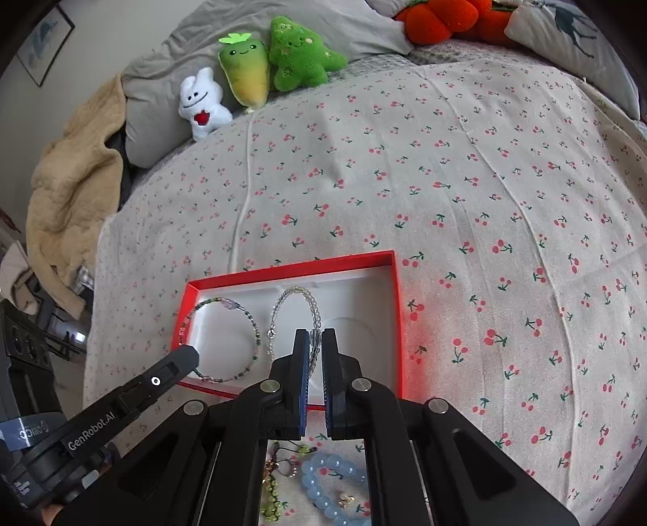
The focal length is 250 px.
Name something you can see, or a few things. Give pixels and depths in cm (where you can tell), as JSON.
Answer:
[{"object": "clear bracelet", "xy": [301, 292]}, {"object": "box", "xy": [291, 269], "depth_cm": 17.3}, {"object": "yellow-green bead string", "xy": [271, 502]}, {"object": "green bracelet", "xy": [227, 304]}, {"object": "bedspread", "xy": [485, 182], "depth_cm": 19.2}, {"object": "chunky pale blue bead bracelet", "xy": [328, 465]}]

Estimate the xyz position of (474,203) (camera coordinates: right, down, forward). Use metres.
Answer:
(0.141, -0.063, 0.184)

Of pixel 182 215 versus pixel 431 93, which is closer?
pixel 431 93

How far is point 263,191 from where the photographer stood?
30.8 cm

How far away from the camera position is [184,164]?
1.268ft

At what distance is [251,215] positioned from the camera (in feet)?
0.937

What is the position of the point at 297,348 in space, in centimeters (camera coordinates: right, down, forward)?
(-0.8, 3.1, 10.2)

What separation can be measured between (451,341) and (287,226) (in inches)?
7.29

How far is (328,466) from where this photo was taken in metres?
0.141

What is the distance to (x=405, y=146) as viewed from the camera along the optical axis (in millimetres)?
250

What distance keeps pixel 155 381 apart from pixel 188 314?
8.8 cm

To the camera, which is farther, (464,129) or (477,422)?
(464,129)

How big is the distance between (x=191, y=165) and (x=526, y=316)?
0.508 metres

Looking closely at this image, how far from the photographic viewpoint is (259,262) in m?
0.252

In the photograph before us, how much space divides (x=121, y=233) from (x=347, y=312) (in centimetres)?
59.8

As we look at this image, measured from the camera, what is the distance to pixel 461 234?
0.179m

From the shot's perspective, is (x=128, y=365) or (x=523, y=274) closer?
(x=523, y=274)

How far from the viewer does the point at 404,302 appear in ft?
0.596
